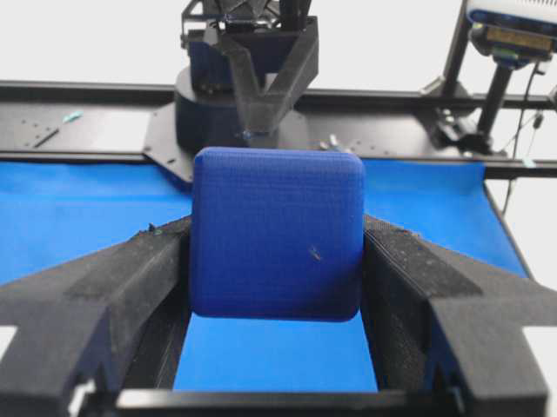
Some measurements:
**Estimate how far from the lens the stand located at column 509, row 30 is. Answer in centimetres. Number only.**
40.8

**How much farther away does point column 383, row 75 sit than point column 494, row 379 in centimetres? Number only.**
75.9

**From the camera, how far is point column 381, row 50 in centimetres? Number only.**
89.8

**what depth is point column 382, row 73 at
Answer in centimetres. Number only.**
84.1

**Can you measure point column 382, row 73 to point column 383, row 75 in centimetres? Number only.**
0.4

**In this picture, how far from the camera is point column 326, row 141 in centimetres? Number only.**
70.2

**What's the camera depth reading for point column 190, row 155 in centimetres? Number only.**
62.6

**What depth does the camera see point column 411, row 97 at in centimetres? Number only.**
76.5

